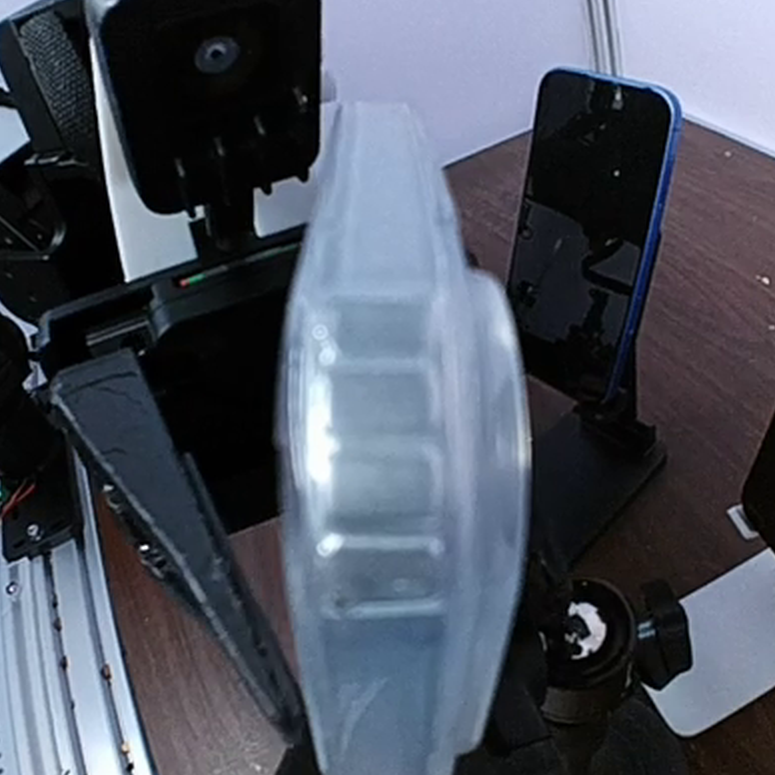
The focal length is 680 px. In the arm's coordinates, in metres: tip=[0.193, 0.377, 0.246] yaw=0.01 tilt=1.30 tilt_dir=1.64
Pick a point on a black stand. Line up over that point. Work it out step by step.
Black stand: pixel (586, 466)
Going straight down, the gripper lands: below the picture
Offset right in the picture ≈ 0.073 m
Offset up in the picture ≈ 0.222 m
Picture right, in the arm's axes = (cos(yaw), sin(yaw)) = (cos(0.01), sin(0.01)) = (1.000, 0.010)
Picture up, in the arm's axes = (-sin(yaw), cos(yaw)) = (-0.010, 1.000)
Move = offset right · picture right + offset up · picture up = 0.073 · (1.000, 0.010) + 0.222 · (-0.010, 1.000) = (0.071, 0.223) m
Goal = tip + move = (0.193, 0.377) + (0.071, 0.223) = (0.264, 0.600) m
Length of the move = √(0.071² + 0.223²) = 0.234 m
Lined up to begin with (within 0.02 m)? 0.234 ≥ 0.02, so no
